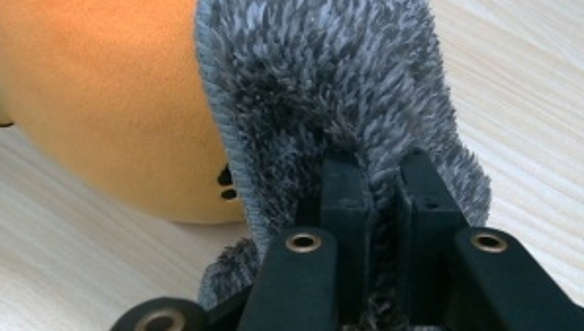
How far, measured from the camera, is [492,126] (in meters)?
0.254

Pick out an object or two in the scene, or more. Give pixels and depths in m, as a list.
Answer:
- toy (85, 38): 0.125 m
- cloth (332, 59): 0.083 m

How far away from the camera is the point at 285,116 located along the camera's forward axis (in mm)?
88

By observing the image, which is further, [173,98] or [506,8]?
[506,8]

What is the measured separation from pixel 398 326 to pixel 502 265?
3.3cm

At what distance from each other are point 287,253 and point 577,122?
0.909ft

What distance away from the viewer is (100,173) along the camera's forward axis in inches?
5.84

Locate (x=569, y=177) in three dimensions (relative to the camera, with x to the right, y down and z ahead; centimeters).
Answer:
(16.8, 0.7, 24.2)

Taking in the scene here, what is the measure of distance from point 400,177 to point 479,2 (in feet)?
0.945

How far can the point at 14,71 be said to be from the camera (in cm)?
13.3

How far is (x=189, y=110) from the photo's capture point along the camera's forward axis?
0.132 metres

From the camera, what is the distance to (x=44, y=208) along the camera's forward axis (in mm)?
207

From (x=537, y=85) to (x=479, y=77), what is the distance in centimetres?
4.4

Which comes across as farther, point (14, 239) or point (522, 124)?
point (522, 124)

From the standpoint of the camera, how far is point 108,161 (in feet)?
0.471

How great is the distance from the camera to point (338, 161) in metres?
0.086

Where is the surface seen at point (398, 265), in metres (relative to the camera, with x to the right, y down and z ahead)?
(0.021, 0.019, 0.081)

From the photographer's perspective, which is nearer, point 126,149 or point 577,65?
point 126,149
